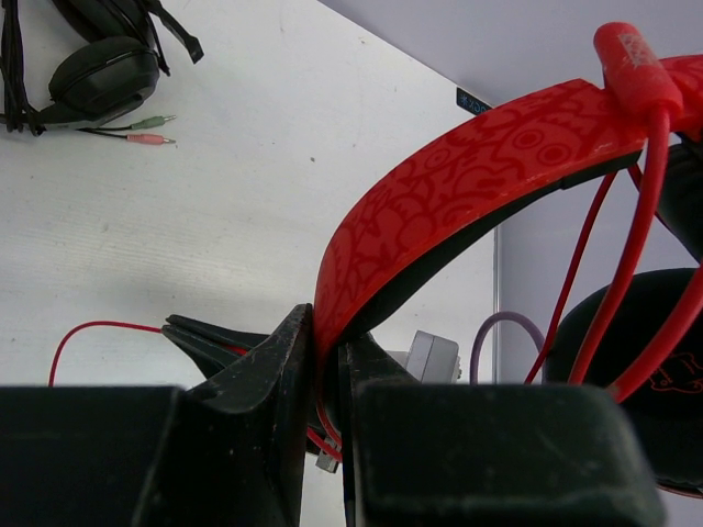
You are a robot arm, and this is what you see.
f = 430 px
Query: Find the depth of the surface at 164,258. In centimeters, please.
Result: Maybe 42.9 centimeters.
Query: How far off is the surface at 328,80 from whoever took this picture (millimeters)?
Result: About 568 millimeters.
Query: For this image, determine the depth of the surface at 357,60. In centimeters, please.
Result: Looks like 60.2 centimeters.
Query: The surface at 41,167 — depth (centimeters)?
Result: The surface at 41,167 sits about 37.2 centimeters away.
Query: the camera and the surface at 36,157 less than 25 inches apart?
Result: yes
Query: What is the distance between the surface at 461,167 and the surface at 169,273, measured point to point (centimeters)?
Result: Straight line: 39.4 centimeters.
